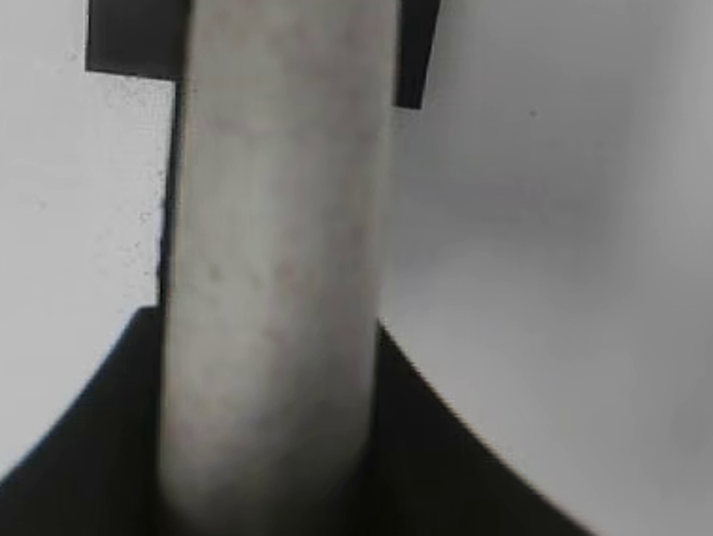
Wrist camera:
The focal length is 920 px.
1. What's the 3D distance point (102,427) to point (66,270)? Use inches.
6.1
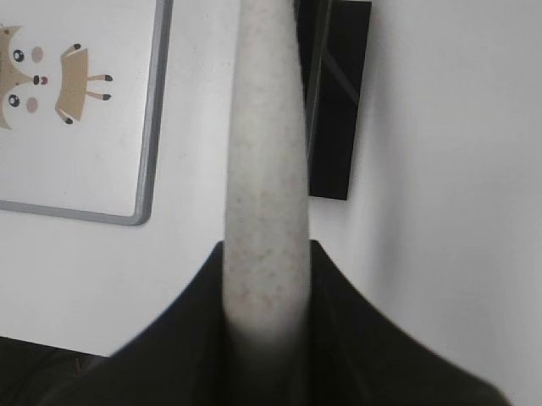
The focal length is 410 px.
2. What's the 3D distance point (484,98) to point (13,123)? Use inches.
15.5
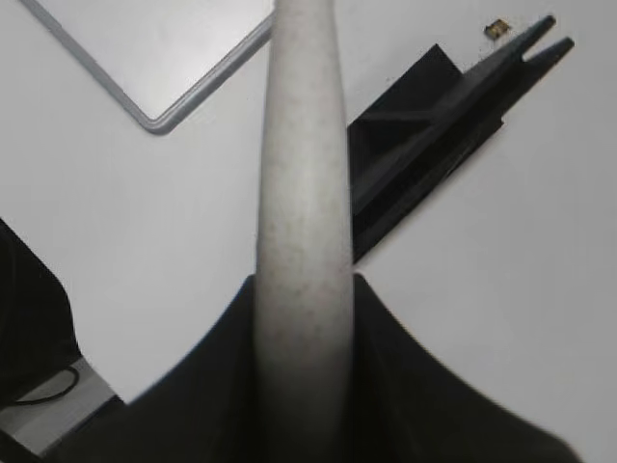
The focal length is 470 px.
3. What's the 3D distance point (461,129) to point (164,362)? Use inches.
10.3
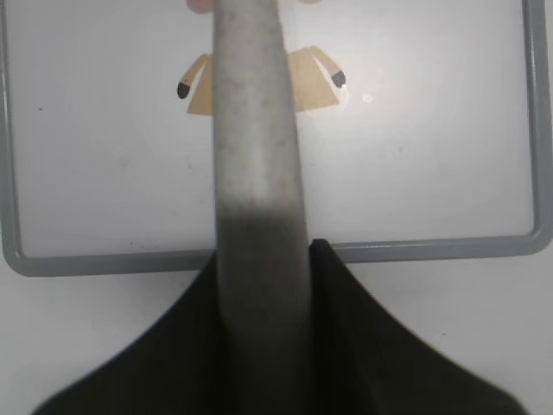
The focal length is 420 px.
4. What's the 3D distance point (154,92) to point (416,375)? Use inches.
5.9
